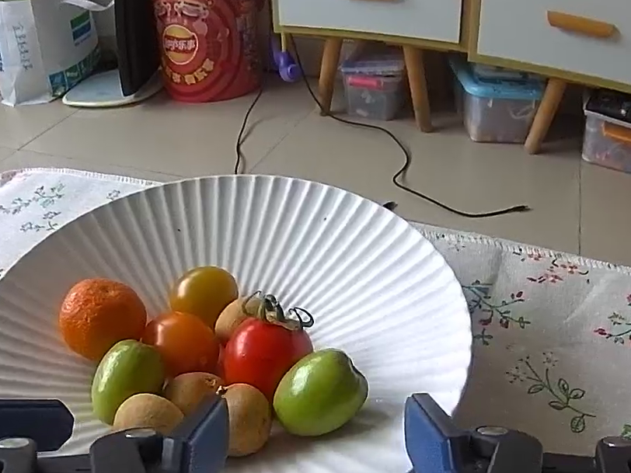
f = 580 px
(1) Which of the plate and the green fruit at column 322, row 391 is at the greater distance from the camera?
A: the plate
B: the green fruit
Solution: A: the plate
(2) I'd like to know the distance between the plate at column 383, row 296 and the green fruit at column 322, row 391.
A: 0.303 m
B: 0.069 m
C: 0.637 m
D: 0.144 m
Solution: B: 0.069 m
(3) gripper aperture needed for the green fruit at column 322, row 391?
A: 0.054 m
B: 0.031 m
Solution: B: 0.031 m
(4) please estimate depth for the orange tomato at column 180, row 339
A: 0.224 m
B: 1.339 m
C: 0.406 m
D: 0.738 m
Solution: A: 0.224 m
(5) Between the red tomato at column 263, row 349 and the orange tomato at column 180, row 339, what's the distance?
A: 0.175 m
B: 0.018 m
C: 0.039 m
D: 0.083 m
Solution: C: 0.039 m
